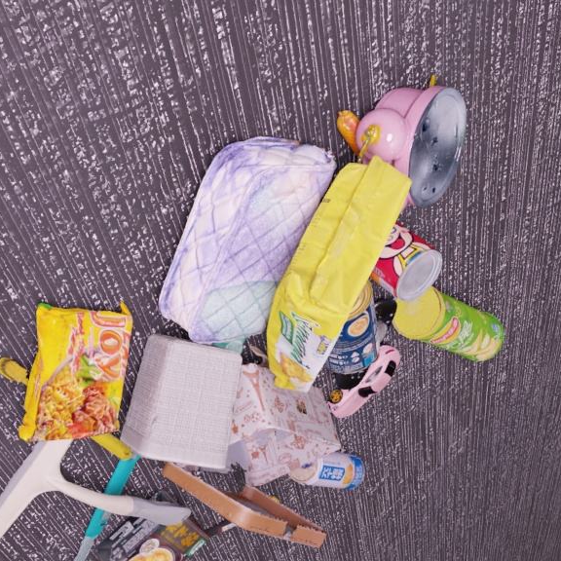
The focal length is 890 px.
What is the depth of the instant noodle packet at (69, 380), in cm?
81.2
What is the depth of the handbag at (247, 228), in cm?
83.7
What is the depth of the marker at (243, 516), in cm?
124.0
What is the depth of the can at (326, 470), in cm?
125.7
